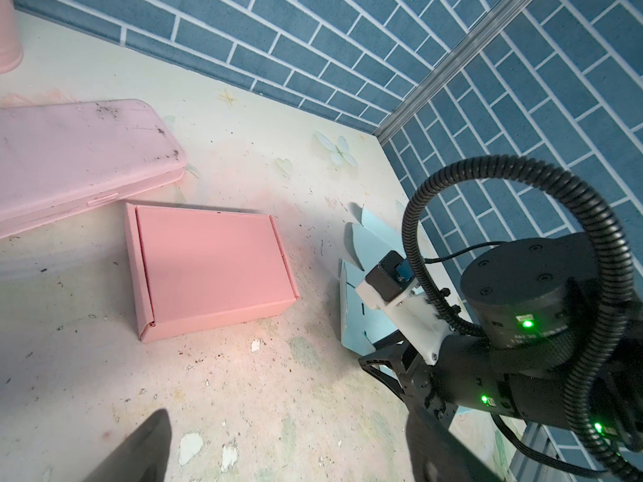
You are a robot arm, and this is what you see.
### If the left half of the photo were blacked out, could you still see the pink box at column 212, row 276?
no

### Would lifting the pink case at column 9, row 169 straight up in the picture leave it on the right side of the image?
no

